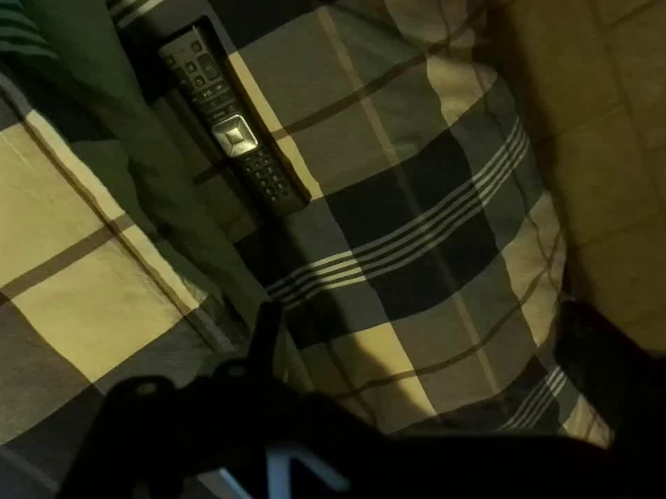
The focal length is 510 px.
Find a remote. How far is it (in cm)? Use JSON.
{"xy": [209, 89], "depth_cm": 43.5}
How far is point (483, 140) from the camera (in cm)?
53.9
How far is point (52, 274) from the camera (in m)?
0.309
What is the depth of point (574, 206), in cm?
129.0
